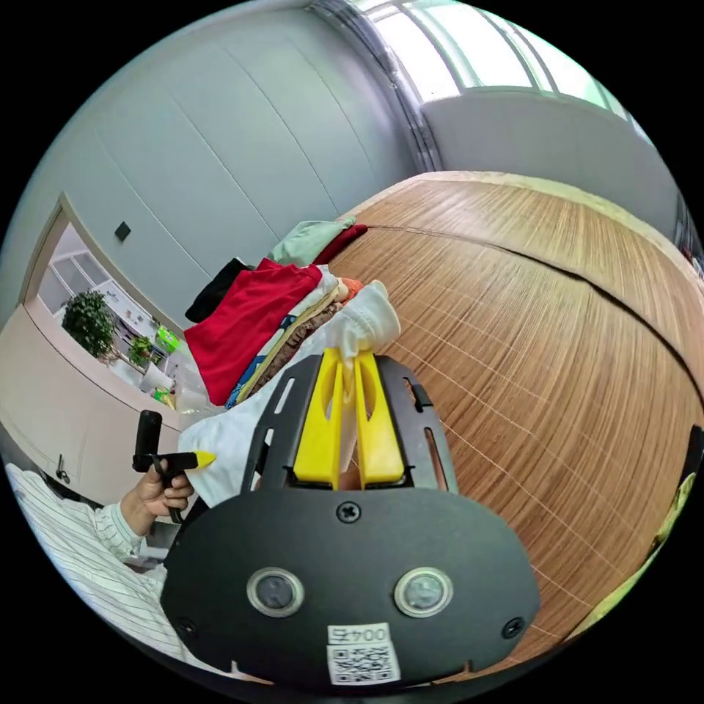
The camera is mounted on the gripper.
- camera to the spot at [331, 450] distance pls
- About 66 mm
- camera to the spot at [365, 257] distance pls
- About 590 mm
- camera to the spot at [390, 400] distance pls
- About 83 mm
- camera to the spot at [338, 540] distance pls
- About 38 mm
